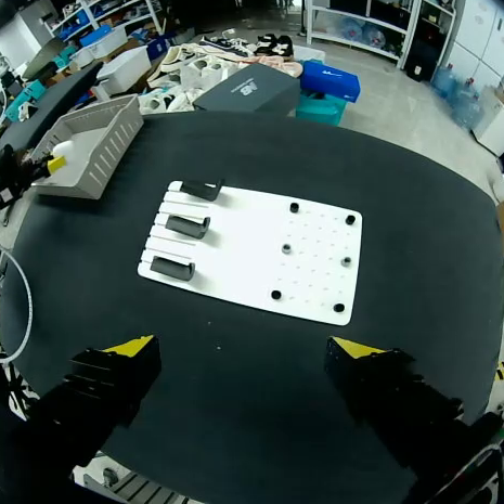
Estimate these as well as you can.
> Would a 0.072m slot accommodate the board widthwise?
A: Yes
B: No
B
